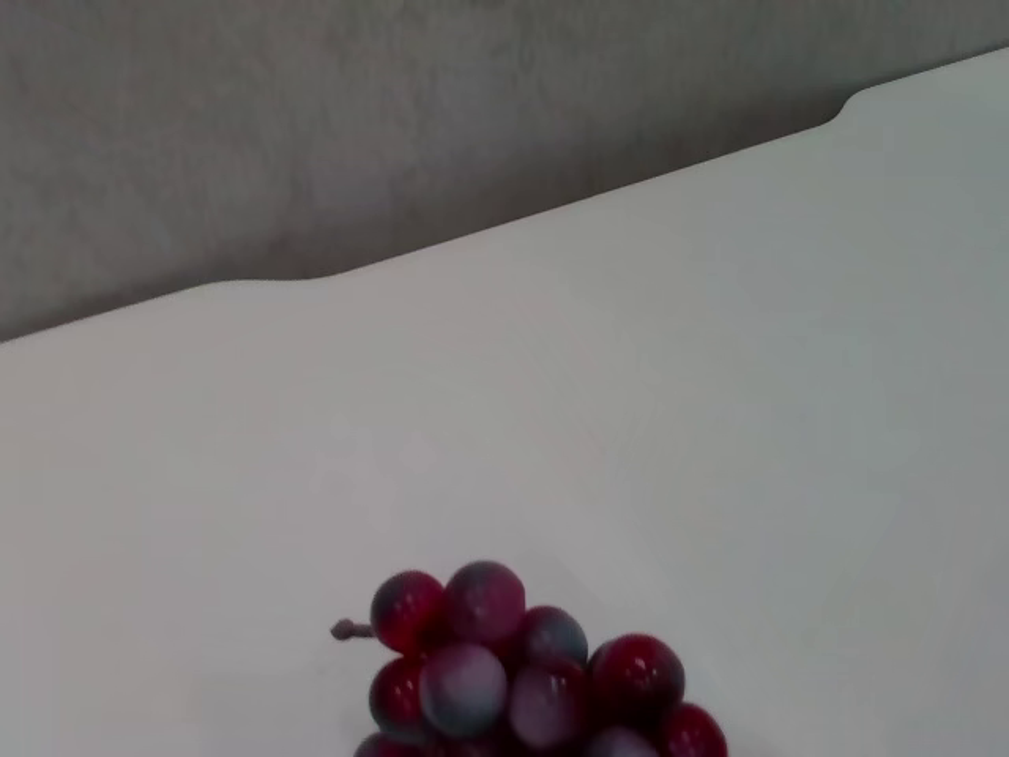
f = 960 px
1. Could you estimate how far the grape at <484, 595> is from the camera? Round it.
9 inches
